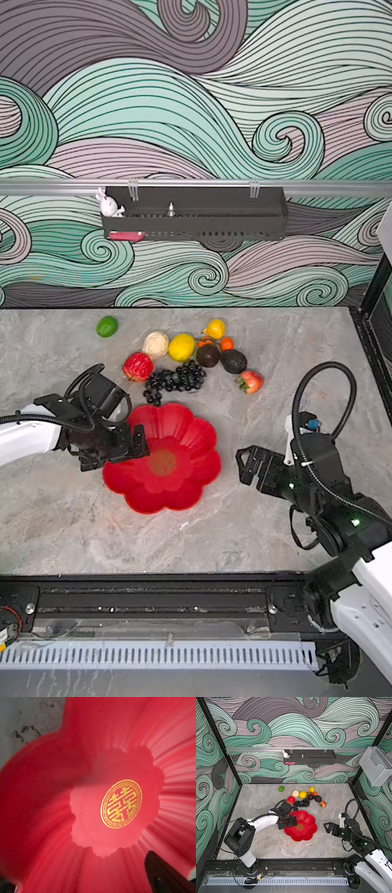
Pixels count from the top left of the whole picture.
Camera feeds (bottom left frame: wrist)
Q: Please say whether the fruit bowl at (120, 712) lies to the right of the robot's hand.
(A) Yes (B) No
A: (A) Yes
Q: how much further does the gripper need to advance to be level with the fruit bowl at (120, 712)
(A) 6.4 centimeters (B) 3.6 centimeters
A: (A) 6.4 centimeters
